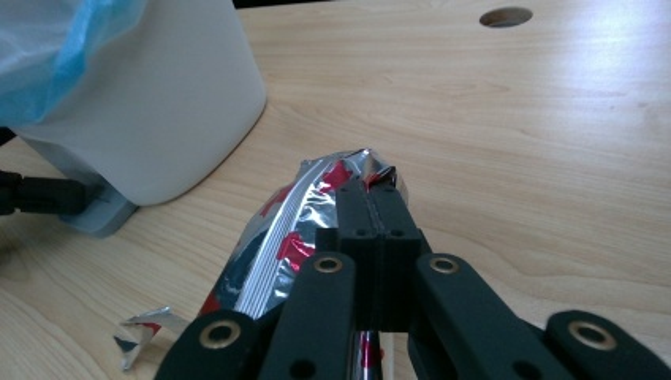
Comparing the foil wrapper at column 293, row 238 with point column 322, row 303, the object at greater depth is the foil wrapper at column 293, row 238.
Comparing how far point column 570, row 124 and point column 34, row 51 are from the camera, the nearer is point column 34, row 51.
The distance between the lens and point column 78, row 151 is 22.9 centimetres.
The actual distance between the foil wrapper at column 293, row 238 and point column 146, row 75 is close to 17.3 centimetres.
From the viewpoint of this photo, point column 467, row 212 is 20.1 centimetres away.
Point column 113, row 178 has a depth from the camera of 25.1 centimetres.
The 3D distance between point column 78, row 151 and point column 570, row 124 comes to 33.0 centimetres.
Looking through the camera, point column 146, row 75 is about 21.9 centimetres away.
